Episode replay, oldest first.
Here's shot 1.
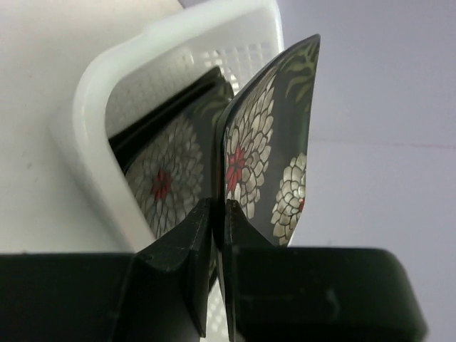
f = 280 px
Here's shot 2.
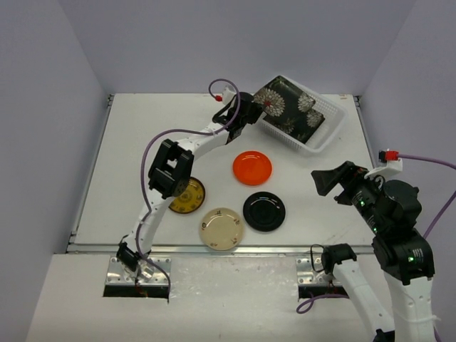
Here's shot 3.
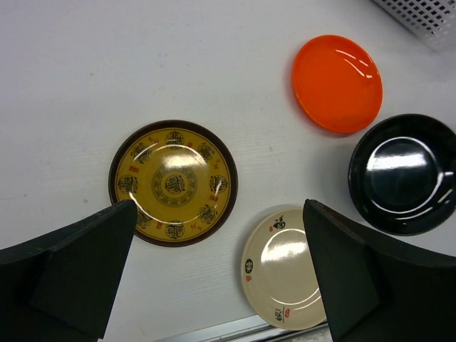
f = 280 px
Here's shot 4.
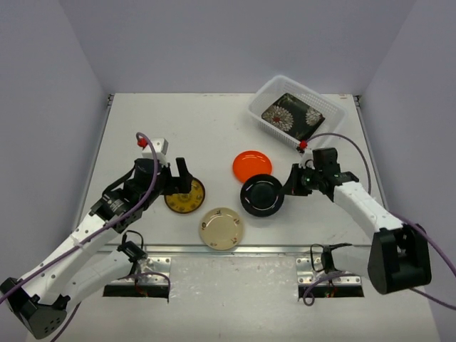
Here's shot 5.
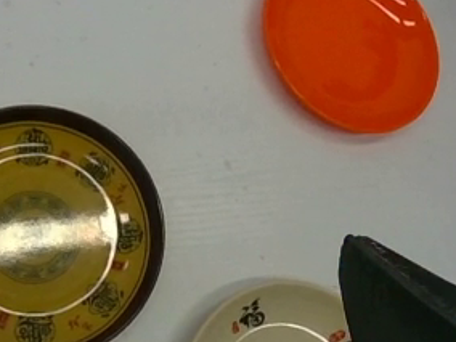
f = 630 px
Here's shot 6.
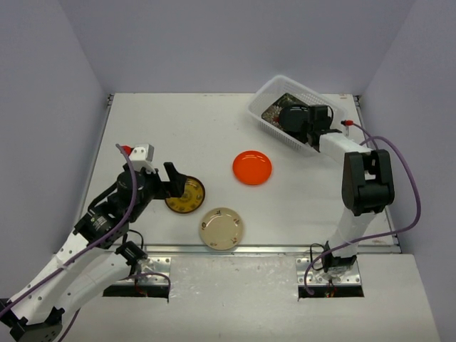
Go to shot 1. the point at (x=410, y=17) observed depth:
32 centimeters
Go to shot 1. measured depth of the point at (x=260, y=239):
9 centimeters
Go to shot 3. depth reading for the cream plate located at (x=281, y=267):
35 centimeters
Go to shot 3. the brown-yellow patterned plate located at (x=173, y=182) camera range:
33 centimeters
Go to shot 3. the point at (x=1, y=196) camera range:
29 centimeters
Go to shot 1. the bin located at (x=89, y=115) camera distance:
11 centimeters
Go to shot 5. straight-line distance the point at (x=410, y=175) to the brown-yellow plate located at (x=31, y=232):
28 centimeters
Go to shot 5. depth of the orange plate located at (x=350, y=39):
49 centimeters
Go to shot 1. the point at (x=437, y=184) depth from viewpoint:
52 centimeters
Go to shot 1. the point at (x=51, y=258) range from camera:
3 centimeters
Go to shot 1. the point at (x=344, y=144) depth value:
62 centimeters
